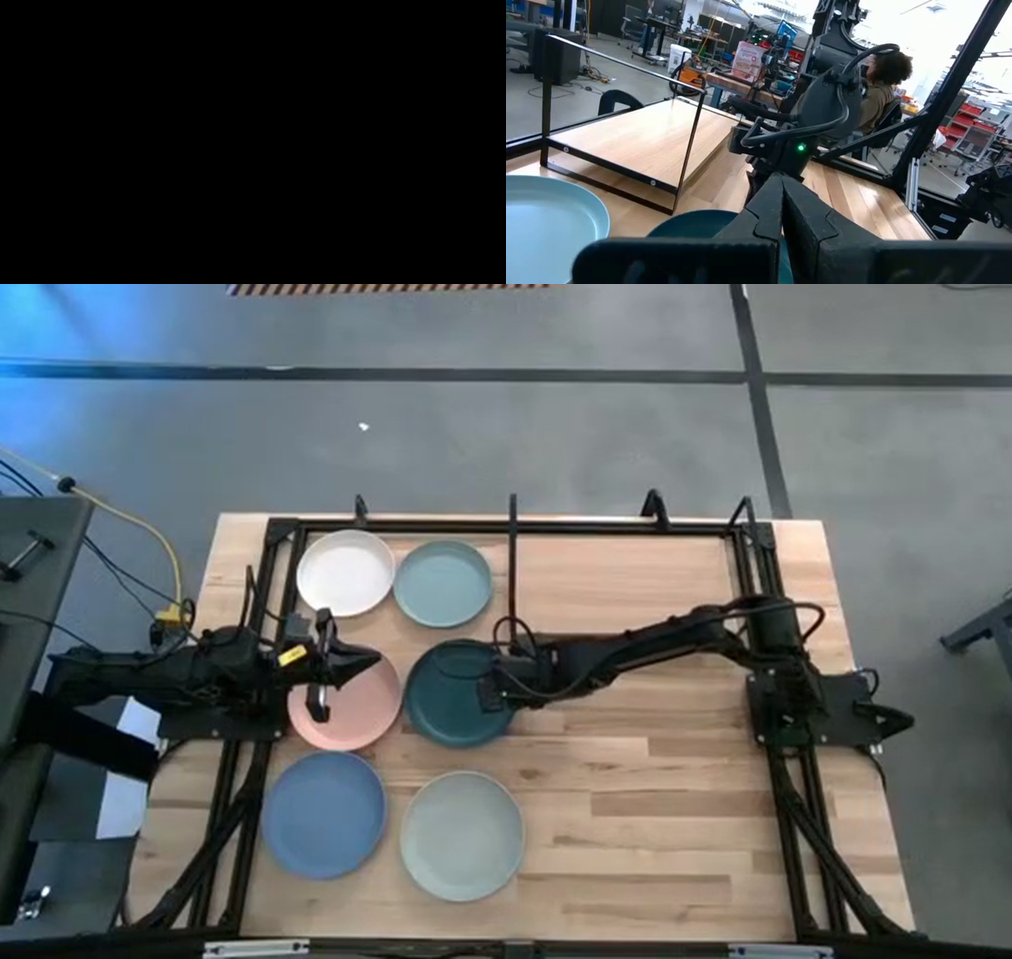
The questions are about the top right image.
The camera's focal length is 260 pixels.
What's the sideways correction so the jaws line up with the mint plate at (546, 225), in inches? It's 9.8 inches left.
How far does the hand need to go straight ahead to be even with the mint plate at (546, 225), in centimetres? 13.4 centimetres along the approach axis.
